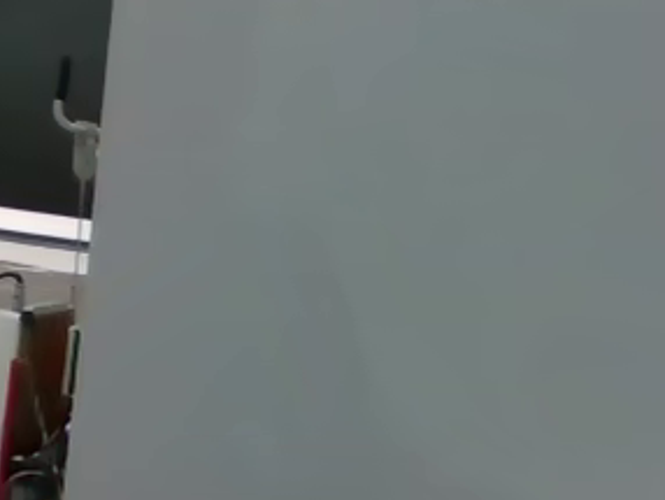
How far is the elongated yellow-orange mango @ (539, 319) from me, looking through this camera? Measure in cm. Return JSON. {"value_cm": null}
